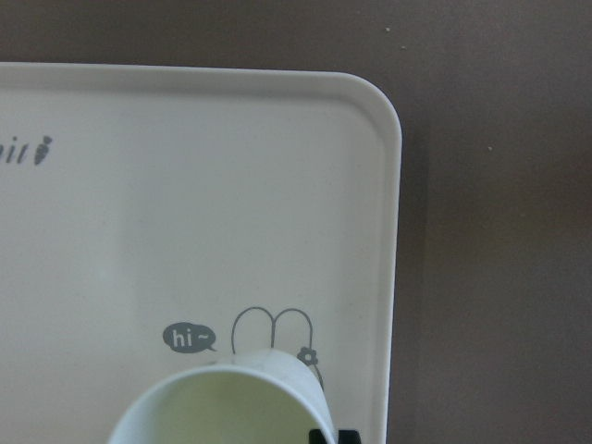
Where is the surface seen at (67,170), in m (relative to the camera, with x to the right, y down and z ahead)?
(-0.127, -0.028, 0.236)

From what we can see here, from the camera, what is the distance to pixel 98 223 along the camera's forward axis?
0.23 meters

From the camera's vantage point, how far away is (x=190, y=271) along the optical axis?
0.23m

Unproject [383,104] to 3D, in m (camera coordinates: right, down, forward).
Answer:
(0.044, -0.059, 0.217)

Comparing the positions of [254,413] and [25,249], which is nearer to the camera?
[254,413]

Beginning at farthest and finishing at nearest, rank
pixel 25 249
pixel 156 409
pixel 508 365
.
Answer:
pixel 25 249, pixel 508 365, pixel 156 409

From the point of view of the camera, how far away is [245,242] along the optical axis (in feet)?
0.74

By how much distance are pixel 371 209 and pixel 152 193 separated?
0.12 meters

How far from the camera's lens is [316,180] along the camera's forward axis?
0.736 feet

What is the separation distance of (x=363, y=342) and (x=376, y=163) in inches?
3.64

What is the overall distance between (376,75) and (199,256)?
13.5 centimetres

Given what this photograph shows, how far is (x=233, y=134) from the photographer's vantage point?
229 millimetres

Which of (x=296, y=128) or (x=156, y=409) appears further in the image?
(x=296, y=128)

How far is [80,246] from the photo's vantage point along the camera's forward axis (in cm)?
23.3

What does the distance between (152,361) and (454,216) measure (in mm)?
176

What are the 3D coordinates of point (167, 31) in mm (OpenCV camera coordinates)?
(-72, -105, 237)

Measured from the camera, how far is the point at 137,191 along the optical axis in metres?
0.23

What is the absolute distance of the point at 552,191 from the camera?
217 mm

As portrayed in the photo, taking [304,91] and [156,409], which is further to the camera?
[304,91]

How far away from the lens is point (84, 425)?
8.99 inches

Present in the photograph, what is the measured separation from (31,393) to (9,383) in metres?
0.01

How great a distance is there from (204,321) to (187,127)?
0.10 m

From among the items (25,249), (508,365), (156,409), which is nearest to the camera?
(156,409)
